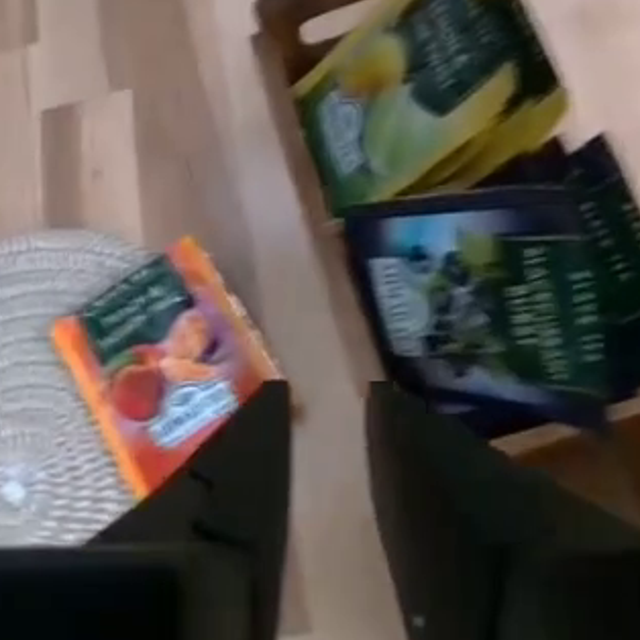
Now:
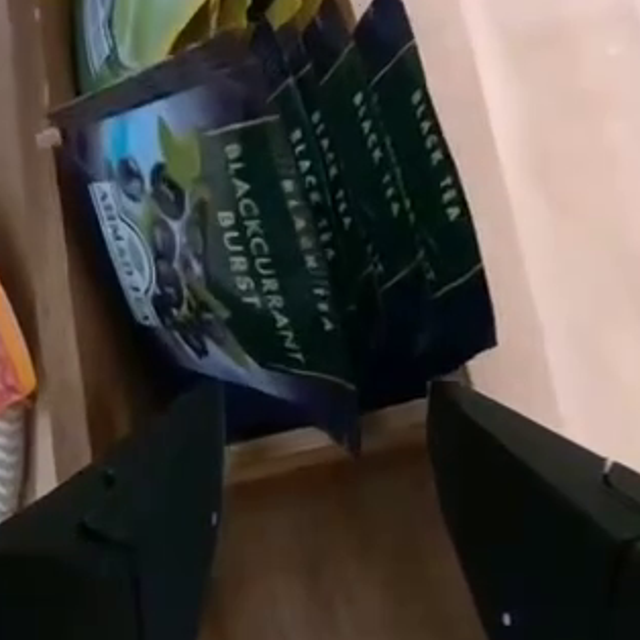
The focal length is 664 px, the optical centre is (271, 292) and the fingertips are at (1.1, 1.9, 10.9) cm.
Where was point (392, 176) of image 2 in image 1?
[623, 256]
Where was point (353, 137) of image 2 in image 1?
[589, 232]
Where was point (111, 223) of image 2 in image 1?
[389, 285]
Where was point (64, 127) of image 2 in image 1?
[347, 219]
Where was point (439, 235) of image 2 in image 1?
out of view
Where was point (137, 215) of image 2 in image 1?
[422, 282]
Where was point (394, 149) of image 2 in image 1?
[620, 240]
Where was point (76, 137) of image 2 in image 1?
[365, 227]
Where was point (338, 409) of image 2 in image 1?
[583, 411]
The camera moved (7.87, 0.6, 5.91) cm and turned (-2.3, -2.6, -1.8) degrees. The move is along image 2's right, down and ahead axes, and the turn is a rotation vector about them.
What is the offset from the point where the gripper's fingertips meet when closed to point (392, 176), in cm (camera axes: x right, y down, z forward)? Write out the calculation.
Match in image 1: (623, 256)
Lens distortion: small
Corrected for the turn = (623, 256) rotated by (2.3, 2.6, 1.8) degrees = (665, 240)
Disparity in x = 665 - 392 = 273 px
Pixels from centre = 665 - 271 = 394 px
Depth = (focal length * move right - pixels from centre * move ahead) / disparity = (664 * 7.87 - 394 * 5.91) / 273 = (5225.68 - 2328.54) / 273 = 2897.14 / 273 = 10.6 cm
Right of the camera = (x - centre x) * depth / focal length = (392 - 271) * 10.6 / 664 = 1.9 cm
Down from the camera = (y - centre y) * depth / focal length = (176 - 292) * 10.6 / 664 = -1.9 cm
From the fingertips = (right, down, depth) - fingertips = (1.9, -1.9, 10.6) - (1.1, 1.9, 10.9) = (0.8, -3.8, -0.3) cm
Between the fingers? no
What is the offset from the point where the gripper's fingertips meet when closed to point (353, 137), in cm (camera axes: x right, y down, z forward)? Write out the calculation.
Match in image 1: (589, 232)
Lens distortion: small
Corrected for the turn = (589, 232) rotated by (2.3, 2.6, 1.8) degrees = (631, 214)
Disparity in x = 631 - 353 = 278 px
Pixels from centre = 631 - 271 = 360 px
Depth = (focal length * move right - pixels from centre * move ahead) / disparity = (664 * 7.87 - 360 * 5.91) / 278 = (5225.68 - 2127.6) / 278 = 3098.08 / 278 = 11.1 cm
Right of the camera = (x - centre x) * depth / focal length = (353 - 271) * 11.1 / 664 = 1.4 cm
Down from the camera = (y - centre y) * depth / focal length = (137 - 292) * 11.1 / 664 = -2.6 cm
From the fingertips = (right, down, depth) - fingertips = (1.4, -2.6, 11.1) - (1.1, 1.9, 10.9) = (0.3, -4.5, 0.2) cm
Between the fingers? no
